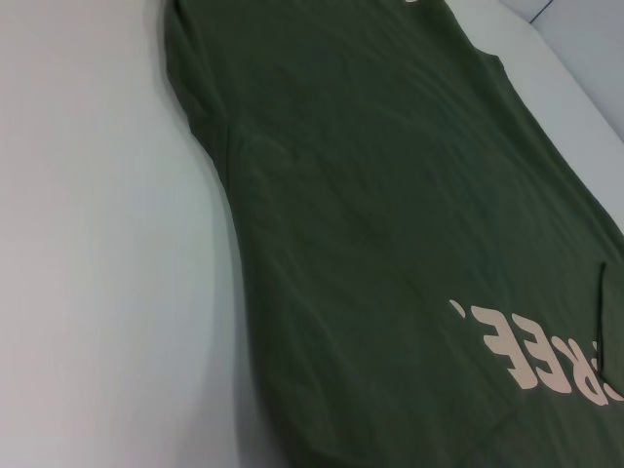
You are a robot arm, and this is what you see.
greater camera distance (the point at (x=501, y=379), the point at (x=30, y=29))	point at (x=501, y=379)
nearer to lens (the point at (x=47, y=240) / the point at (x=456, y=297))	point at (x=47, y=240)
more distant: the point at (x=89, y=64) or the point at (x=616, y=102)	point at (x=616, y=102)
